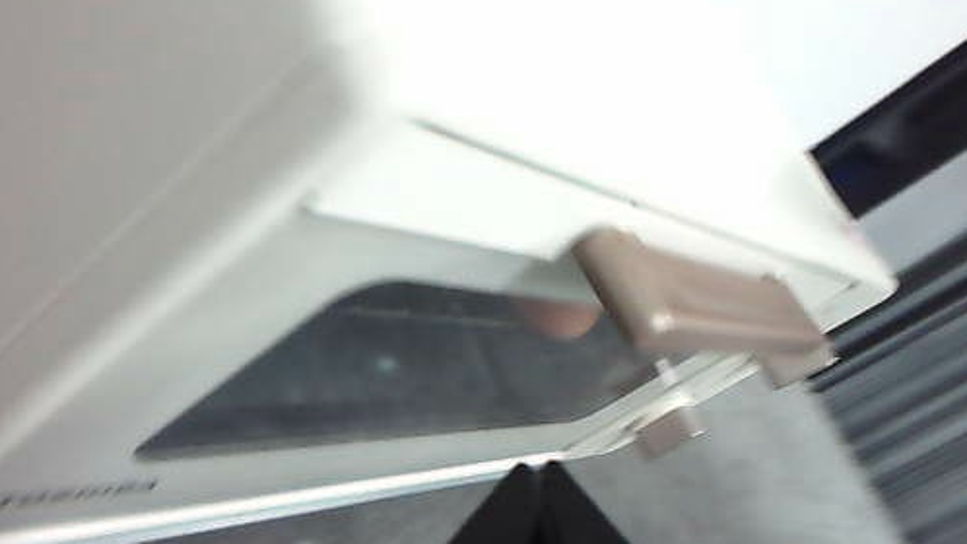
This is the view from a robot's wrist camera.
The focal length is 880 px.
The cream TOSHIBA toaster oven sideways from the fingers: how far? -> 0.029 meters left
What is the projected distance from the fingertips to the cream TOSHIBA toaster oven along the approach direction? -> 0.026 meters
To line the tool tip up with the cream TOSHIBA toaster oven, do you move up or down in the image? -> up
